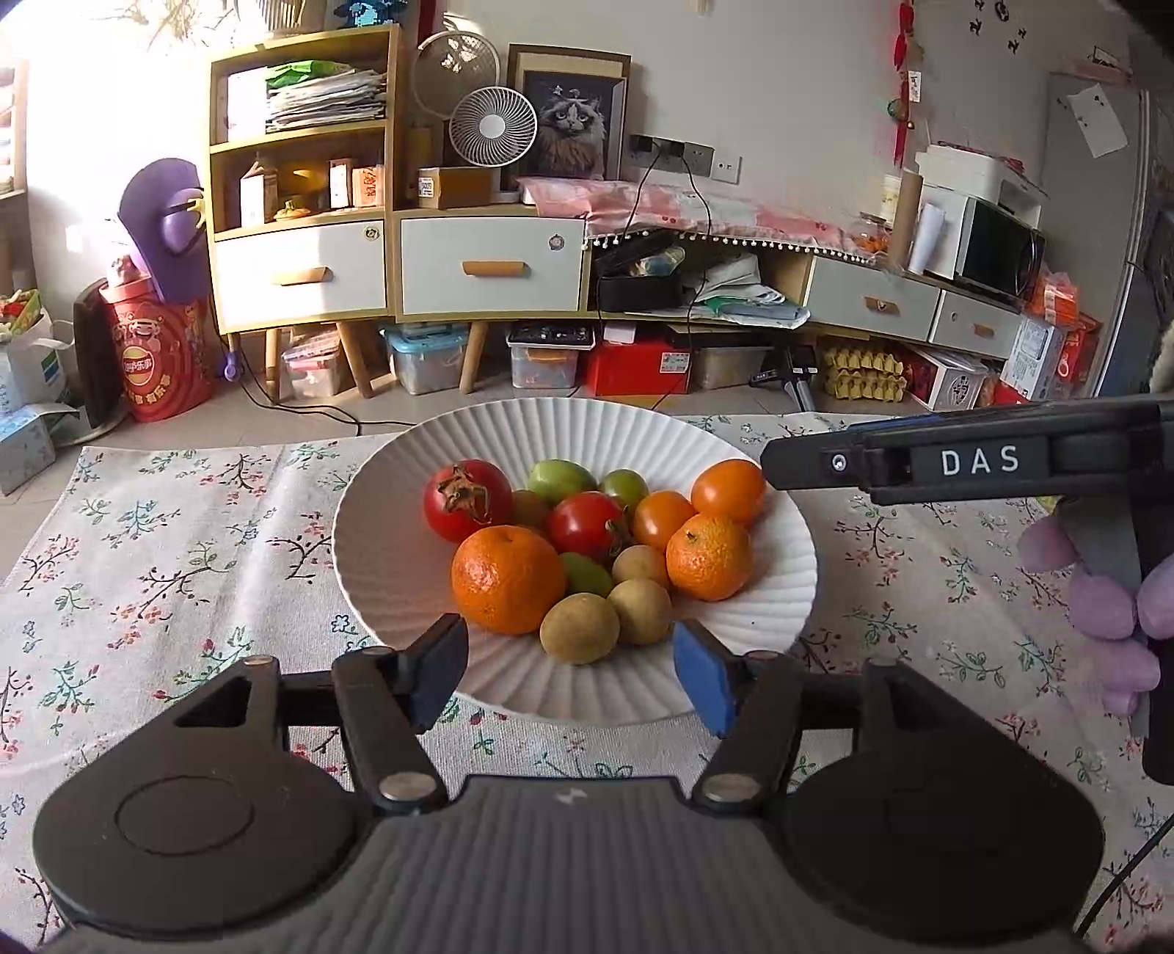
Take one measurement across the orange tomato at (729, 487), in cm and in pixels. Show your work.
Physical size ≈ 3.3 cm
Endpoints: (696, 479), (764, 497)
Size in pixels = √((764 − 696)² + (497 − 479)²) = 70 px
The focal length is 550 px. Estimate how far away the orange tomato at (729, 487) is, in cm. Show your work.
Distance from the camera = focal length × physical size / size in pixels = 550 × 3.3 / 70 = 25.9 cm
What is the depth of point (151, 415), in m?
0.99
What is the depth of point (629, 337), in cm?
114.8
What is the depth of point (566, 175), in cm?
112.0
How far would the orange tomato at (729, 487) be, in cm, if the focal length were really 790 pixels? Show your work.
Distance from the camera = focal length × physical size / size in pixels = 790 × 3.3 / 70 = 37.2 cm
